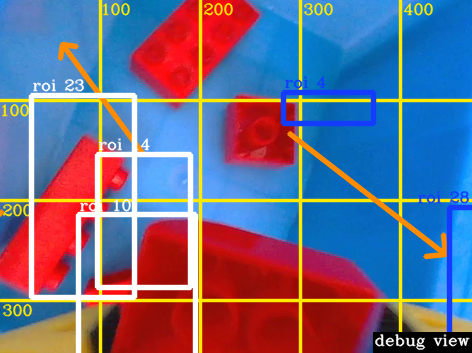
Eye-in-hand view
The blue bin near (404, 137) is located 9.8 centimeters from the end effector's fingertips.
